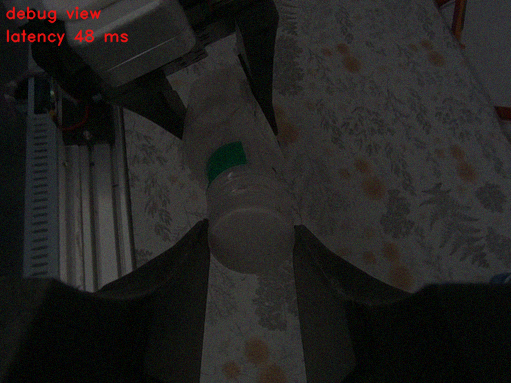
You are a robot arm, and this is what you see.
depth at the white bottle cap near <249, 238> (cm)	13.6
